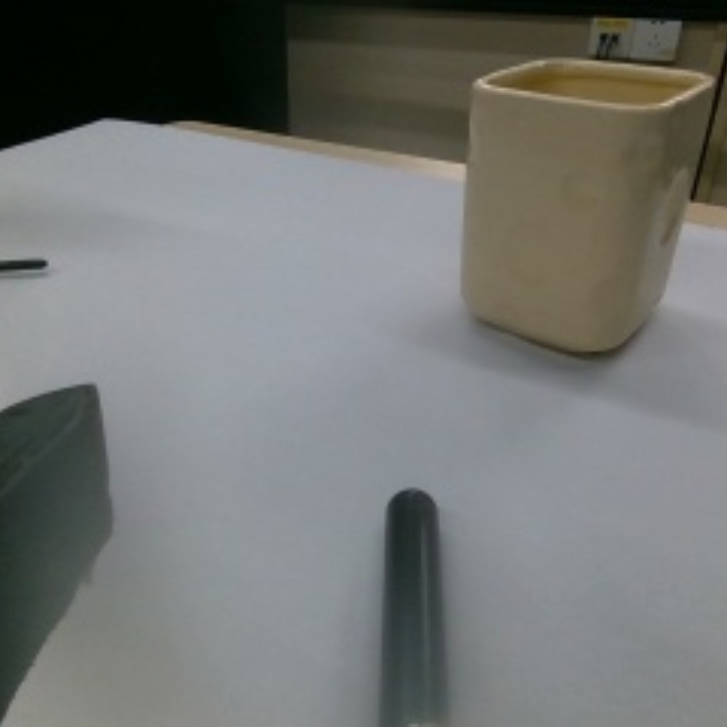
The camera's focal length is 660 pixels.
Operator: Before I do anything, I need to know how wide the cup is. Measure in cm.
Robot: The cup: about 9.0 centimetres.
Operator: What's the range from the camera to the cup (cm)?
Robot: Roughly 23.9 centimetres.
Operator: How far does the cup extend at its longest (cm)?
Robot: Estimated 13.5 centimetres.
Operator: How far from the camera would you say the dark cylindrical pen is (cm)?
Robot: Close to 16.0 centimetres.
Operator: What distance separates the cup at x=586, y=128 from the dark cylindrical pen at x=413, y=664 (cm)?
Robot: 19.0 centimetres
